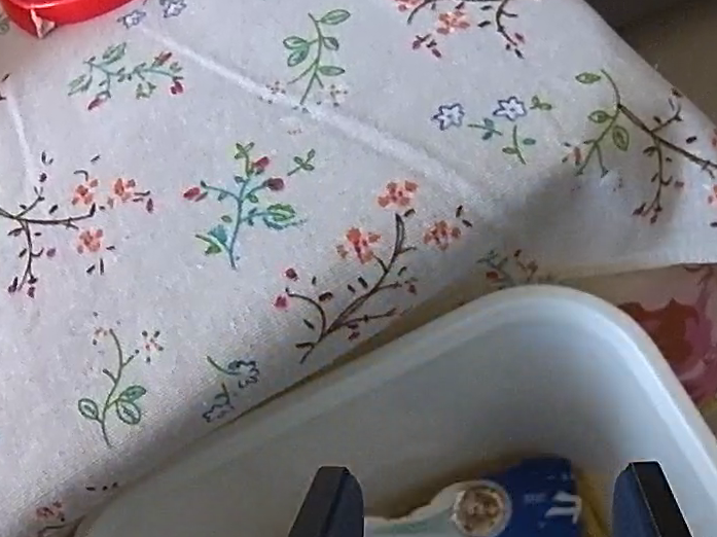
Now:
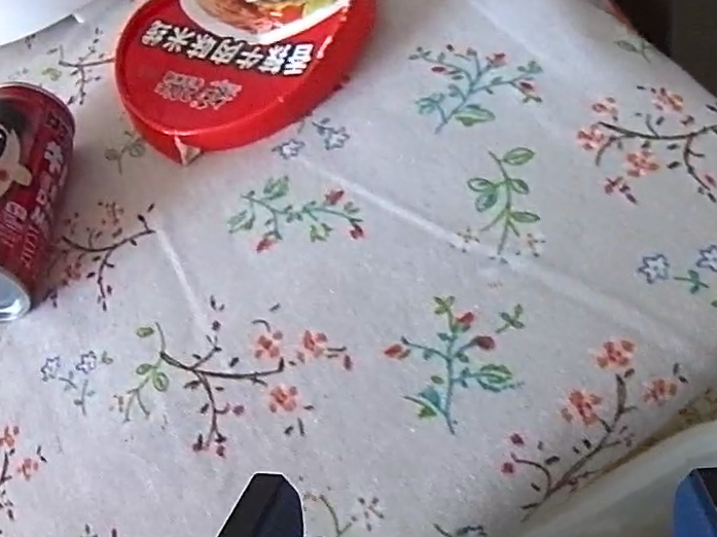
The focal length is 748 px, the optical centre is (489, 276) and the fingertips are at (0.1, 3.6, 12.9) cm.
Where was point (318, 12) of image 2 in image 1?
out of view
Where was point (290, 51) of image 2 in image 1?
out of view
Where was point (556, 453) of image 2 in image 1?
[329, 289]
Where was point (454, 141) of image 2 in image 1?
[279, 6]
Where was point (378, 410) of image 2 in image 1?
[171, 249]
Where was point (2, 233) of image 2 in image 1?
out of view
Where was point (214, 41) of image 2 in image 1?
out of view
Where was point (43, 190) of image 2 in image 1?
out of view
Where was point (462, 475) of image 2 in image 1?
[238, 309]
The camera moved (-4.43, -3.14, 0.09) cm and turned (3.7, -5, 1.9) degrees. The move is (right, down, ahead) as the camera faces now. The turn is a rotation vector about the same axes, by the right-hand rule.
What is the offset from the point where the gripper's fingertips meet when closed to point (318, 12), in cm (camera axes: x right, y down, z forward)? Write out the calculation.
Match in image 1: out of view, so can't triangulate
Estimated depth ~ 28.6 cm
Right of the camera ~ -7.0 cm
Down from the camera ~ -10.7 cm
Offset = (right, down, depth) - fingertips = (-7.0, -10.7, 28.6) - (0.1, 3.6, 12.9) = (-7.1, -14.3, 15.7) cm
Between the fingers? no
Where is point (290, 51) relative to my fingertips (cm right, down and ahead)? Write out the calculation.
Match in image 1: out of view, so can't triangulate
Estimated depth ~ 28.3 cm
Right of the camera ~ -8.0 cm
Down from the camera ~ -9.0 cm
Offset = (right, down, depth) - fingertips = (-8.0, -9.0, 28.3) - (0.1, 3.6, 12.9) = (-8.1, -12.6, 15.4) cm
Between the fingers? no
